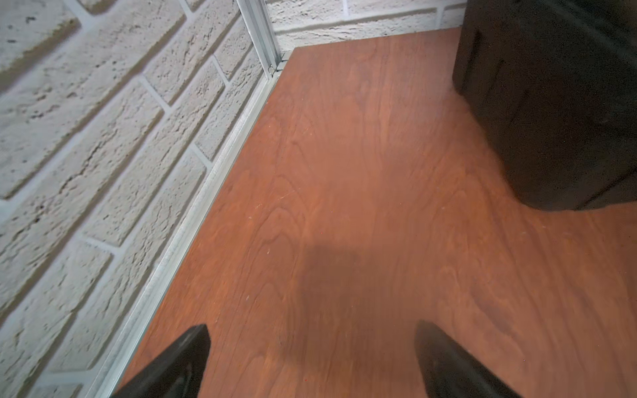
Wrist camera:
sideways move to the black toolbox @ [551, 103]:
14.6 cm to the right
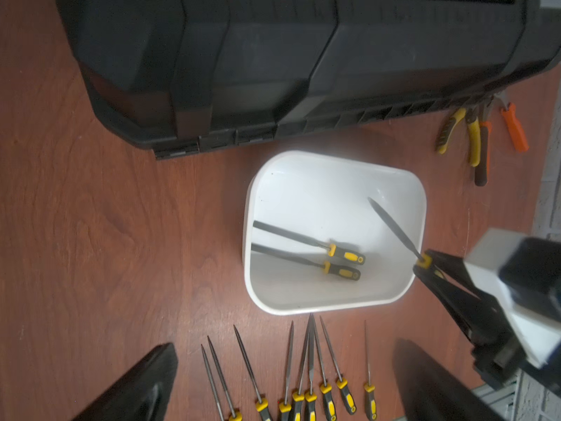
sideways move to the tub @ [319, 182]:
4.6 cm to the right
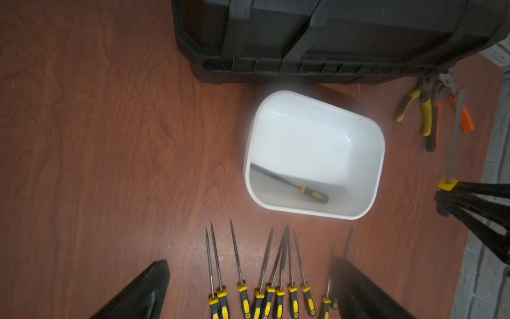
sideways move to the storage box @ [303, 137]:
10.0 cm to the right
